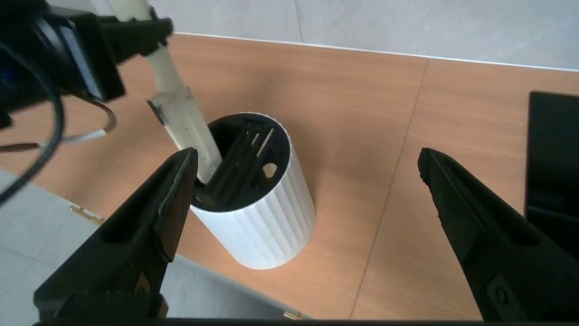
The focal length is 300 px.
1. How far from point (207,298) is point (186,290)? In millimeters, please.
around 105 millimeters
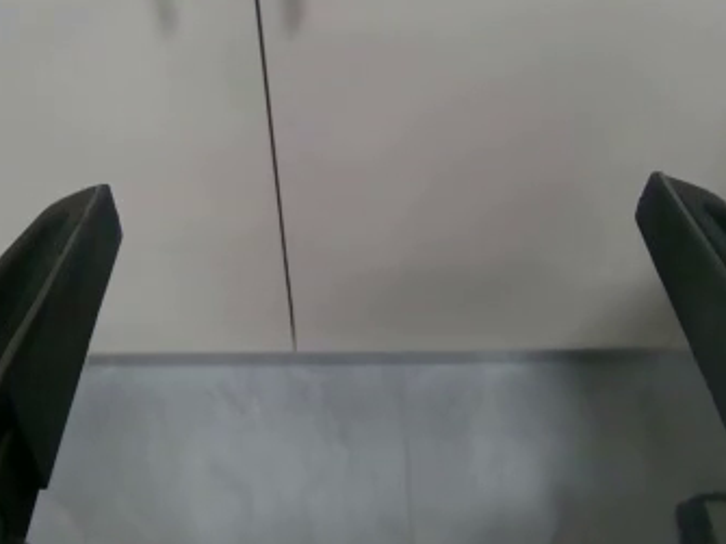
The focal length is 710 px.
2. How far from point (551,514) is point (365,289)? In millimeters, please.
around 359 millimeters
